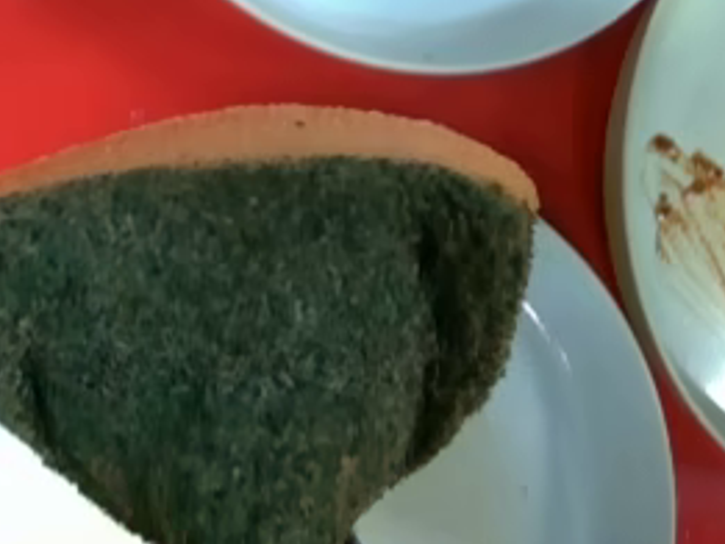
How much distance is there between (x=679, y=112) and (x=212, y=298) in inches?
8.30

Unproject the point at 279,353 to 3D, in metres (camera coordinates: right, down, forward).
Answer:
(-0.007, 0.006, 0.070)

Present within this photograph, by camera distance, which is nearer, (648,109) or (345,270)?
(345,270)

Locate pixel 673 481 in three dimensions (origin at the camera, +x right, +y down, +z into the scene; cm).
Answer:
(8.6, 5.8, 26.4)

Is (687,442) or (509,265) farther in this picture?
(687,442)

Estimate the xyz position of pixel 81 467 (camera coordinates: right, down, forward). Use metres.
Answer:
(-0.023, 0.016, 0.072)

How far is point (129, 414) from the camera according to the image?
0.071 meters

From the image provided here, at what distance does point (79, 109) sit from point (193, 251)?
0.142m

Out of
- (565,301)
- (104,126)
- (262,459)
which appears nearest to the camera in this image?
(262,459)

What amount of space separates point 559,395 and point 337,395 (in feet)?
0.595

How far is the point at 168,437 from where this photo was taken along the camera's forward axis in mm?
70

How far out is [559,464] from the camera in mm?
244

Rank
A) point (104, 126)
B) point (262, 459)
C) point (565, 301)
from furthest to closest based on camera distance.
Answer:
1. point (565, 301)
2. point (104, 126)
3. point (262, 459)

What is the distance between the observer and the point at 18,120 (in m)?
0.194

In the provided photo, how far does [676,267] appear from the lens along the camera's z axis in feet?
0.827

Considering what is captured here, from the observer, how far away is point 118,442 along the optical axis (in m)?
0.071

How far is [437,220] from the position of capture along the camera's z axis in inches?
2.96

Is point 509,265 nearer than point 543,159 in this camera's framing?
Yes

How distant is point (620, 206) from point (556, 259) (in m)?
0.021

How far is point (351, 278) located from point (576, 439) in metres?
0.187

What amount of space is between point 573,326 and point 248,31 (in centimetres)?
11.2

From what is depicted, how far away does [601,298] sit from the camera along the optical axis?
24.1cm

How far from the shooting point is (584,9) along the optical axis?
232 millimetres
